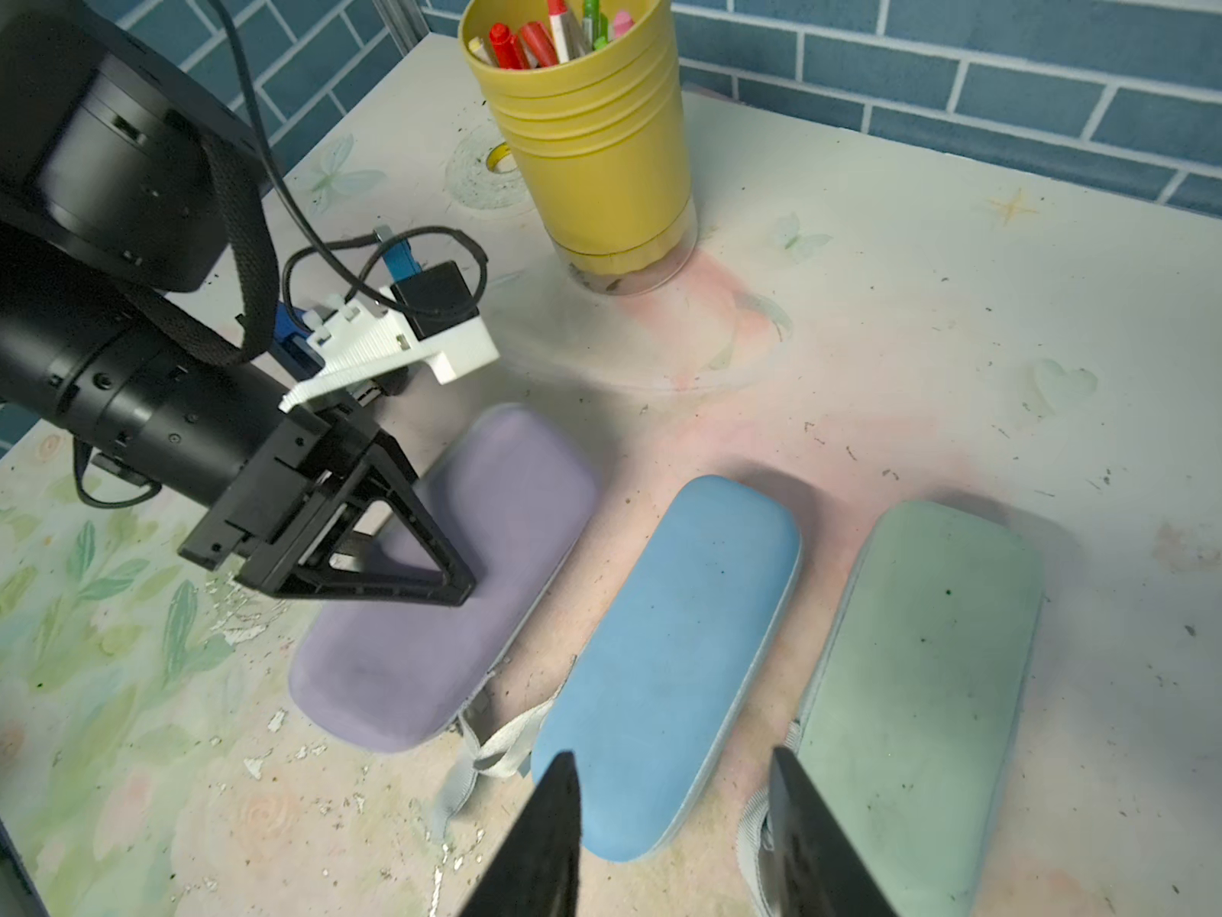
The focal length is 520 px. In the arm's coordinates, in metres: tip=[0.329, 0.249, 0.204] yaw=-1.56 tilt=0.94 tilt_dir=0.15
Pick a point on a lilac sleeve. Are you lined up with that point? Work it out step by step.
Lilac sleeve: pixel (396, 675)
Going straight down, the gripper lands at: (727, 758)
Offset right in the picture ≈ -0.146 m
Offset up in the picture ≈ 0.030 m
Picture right, in the arm's axes = (cos(yaw), sin(yaw)) = (cos(-1.56), sin(-1.56)) = (0.011, -1.000)
Picture up, in the arm's axes = (-sin(yaw), cos(yaw)) = (1.000, 0.011)
Move = offset right * picture right + offset up * picture up = -0.146 * (0.011, -1.000) + 0.030 * (1.000, 0.011) = (0.028, 0.146) m
New position = tip + move = (0.329, 0.249) + (0.028, 0.146) = (0.357, 0.395) m
Distance to move = sqrt(0.028^2 + 0.146^2) = 0.149 m
Lined up (within 0.02 m)? 0.149 >= 0.02, so no
